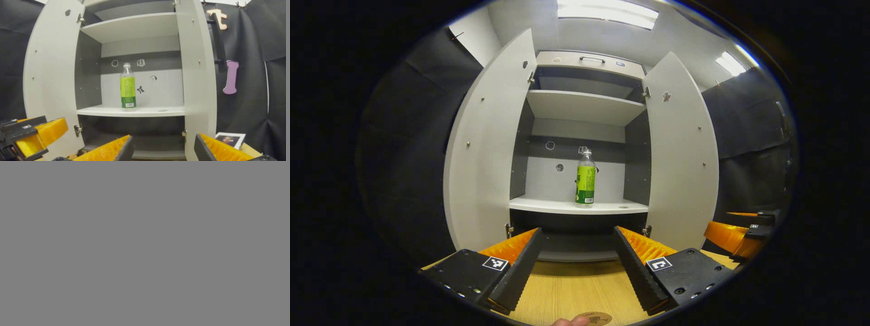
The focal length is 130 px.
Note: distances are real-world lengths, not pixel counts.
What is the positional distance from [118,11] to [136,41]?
0.830 ft

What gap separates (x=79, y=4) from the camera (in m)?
0.500

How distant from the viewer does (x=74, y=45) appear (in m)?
0.535

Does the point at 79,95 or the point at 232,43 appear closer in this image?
the point at 79,95

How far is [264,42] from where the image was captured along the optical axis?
27.14 inches

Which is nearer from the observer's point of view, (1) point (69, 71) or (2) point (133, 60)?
(1) point (69, 71)

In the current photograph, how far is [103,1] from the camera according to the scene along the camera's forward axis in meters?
0.539

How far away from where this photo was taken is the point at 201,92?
226mm

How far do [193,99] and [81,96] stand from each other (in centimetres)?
54.0

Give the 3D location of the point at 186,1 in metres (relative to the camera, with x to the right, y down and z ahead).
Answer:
(0.101, -0.227, 0.258)

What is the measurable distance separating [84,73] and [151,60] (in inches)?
15.76

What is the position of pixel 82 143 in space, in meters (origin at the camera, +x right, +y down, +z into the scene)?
(-0.318, 0.348, 0.535)

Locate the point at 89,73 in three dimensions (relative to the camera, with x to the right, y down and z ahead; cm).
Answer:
(-30.4, -4.5, 69.2)

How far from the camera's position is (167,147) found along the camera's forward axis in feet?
1.695

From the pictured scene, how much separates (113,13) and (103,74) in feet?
1.451

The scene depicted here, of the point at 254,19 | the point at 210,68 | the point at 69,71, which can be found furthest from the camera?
the point at 254,19

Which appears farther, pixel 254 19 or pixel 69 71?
pixel 254 19

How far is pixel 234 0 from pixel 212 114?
157.6 centimetres

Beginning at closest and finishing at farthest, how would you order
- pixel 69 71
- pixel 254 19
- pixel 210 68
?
pixel 210 68
pixel 69 71
pixel 254 19

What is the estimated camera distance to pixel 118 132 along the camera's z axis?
808 millimetres

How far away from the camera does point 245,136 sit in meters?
0.738

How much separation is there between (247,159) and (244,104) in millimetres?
1019

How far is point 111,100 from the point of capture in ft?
2.684
